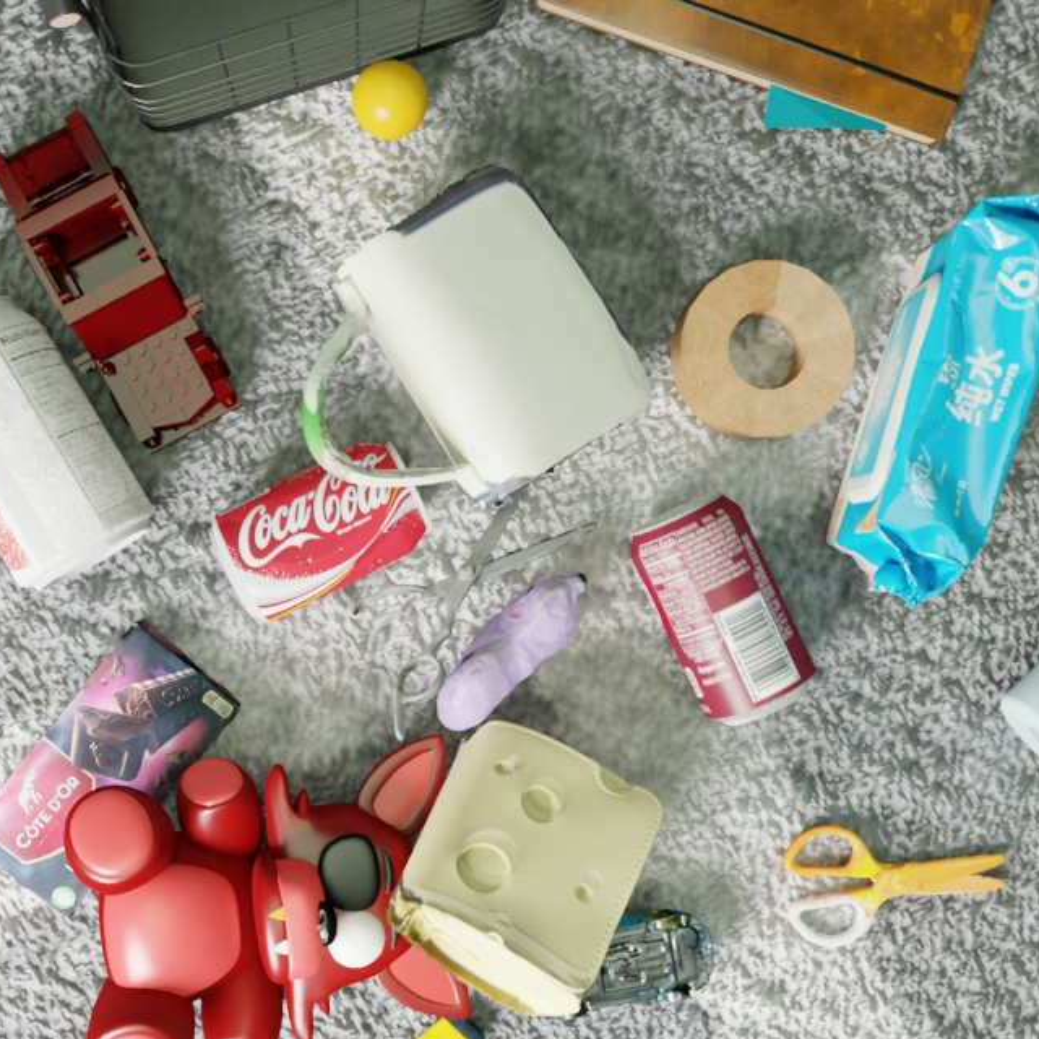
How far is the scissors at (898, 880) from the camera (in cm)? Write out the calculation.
Edges: (782, 861), (1004, 861)
Real size parallel to the image plane: about 12.3 cm
Size in the image = 1004 - 782 = 222 px
Focal length: about 1490 px
Depth = focal length * real size / size in the image = 1490 * 12.3 / 222 = 82.6 cm
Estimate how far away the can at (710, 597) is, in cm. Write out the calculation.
Edges: (673, 514), (768, 714)
Real size parallel to the image plane: about 11.7 cm
Size in the image = sqrt((768 - 673)^2 + (714 - 514)^2) = 221 px
Depth = focal length * real size / size in the image = 1490 * 11.7 / 221 = 78.9 cm
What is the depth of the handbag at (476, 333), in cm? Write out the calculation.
Edges: (313, 458), (591, 282)
Real size parallel to the image plane: about 16.7 cm
Size in the image = sqrt((591 - 313)^2 + (458 - 282)^2) = 329 px
Depth = focal length * real size / size in the image = 1490 * 16.7 / 329 = 75.6 cm
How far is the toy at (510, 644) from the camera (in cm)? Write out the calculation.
Edges: (437, 717), (584, 580)
Real size parallel to the image plane: about 10.6 cm
Size in the image = sqrt((584 - 437)^2 + (717 - 580)^2) = 201 px
Depth = focal length * real size / size in the image = 1490 * 10.6 / 201 = 78.6 cm
